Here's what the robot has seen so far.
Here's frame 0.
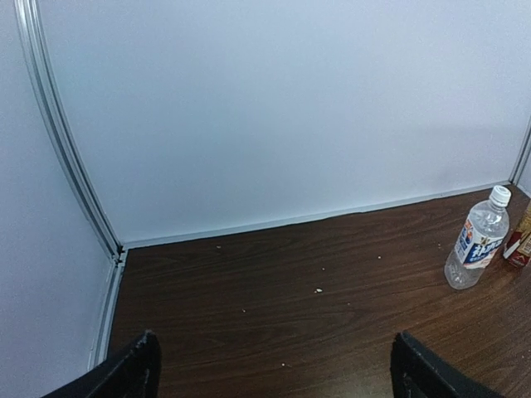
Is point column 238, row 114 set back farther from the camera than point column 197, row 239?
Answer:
no
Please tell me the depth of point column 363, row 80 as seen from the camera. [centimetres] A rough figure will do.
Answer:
45
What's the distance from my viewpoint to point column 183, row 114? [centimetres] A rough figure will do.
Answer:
44
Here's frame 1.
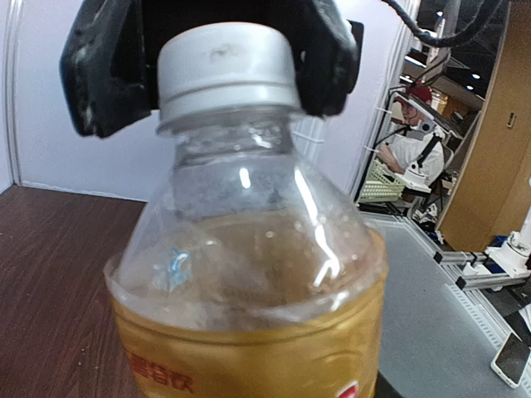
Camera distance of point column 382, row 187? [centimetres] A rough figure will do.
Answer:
100
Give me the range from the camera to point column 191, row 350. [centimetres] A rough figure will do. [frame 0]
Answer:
36
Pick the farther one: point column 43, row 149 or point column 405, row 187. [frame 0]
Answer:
point column 405, row 187
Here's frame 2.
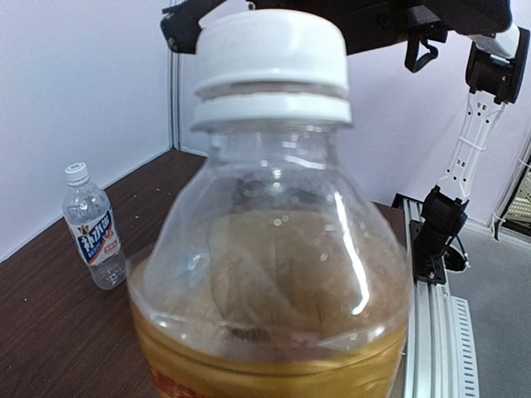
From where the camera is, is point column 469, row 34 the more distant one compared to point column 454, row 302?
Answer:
no
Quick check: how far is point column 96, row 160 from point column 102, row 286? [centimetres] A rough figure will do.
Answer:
37
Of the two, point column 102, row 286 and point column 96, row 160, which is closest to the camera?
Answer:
point column 102, row 286
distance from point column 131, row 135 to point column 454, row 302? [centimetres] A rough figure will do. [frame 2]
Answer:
85
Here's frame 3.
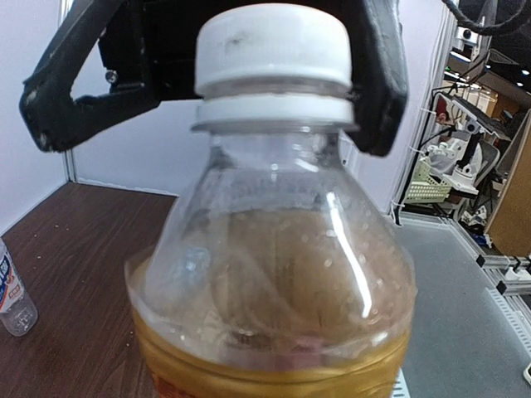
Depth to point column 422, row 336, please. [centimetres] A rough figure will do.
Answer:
40
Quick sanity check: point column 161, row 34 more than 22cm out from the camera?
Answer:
no
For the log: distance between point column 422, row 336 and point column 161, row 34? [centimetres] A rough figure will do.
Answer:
53
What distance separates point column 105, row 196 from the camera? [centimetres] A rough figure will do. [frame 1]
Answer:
63
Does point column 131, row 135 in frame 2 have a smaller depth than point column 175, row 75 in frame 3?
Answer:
no
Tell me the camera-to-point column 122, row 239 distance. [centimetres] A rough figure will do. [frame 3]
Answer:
52
